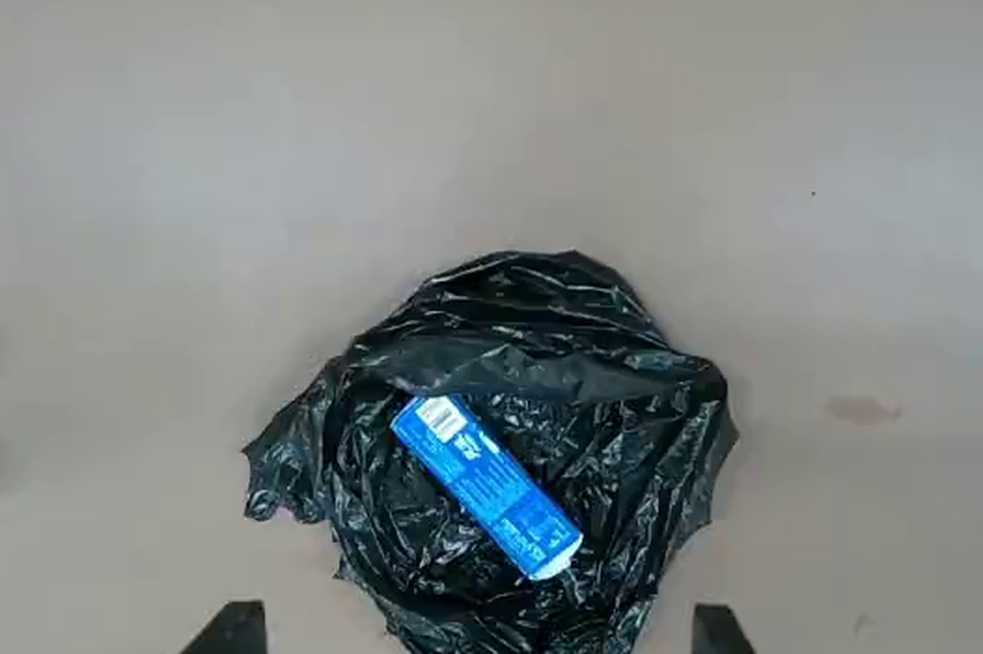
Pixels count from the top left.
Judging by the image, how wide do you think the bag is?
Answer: 33.2 cm.
